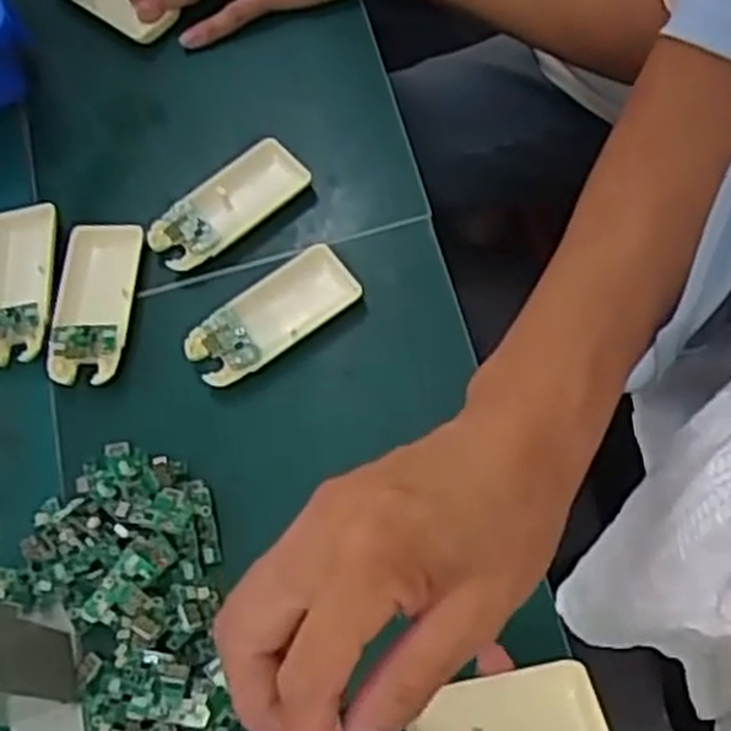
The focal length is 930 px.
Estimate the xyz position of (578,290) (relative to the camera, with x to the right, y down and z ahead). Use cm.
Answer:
(7.3, -2.6, 31.4)

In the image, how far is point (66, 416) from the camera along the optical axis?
568mm

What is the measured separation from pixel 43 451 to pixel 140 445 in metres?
0.062

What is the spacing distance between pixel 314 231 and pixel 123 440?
17.7 centimetres

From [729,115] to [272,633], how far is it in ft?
0.753

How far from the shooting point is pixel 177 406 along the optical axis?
1.827ft

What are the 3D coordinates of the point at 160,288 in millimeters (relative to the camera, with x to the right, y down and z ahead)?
(-129, -49, 598)

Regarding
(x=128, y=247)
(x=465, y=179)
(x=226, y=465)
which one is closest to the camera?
(x=226, y=465)

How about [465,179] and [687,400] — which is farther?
[465,179]

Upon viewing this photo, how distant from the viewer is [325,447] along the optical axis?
0.549 m

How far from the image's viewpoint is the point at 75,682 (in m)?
0.510

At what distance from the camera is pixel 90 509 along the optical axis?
0.539 m

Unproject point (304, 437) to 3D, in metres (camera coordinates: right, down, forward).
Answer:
(-0.035, 0.042, 0.551)

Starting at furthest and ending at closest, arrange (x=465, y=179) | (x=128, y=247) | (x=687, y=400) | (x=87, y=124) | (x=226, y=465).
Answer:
(x=465, y=179) > (x=87, y=124) > (x=128, y=247) > (x=226, y=465) > (x=687, y=400)

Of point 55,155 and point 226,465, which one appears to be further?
point 55,155

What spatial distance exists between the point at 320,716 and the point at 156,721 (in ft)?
0.794

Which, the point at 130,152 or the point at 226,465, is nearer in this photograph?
the point at 226,465

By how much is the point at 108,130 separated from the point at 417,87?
29.6 centimetres

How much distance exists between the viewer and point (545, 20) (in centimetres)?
63.4

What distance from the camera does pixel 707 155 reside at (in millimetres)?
315

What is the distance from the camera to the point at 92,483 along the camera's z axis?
54.8cm

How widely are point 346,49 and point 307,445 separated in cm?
30.1

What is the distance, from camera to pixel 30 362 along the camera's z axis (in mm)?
589
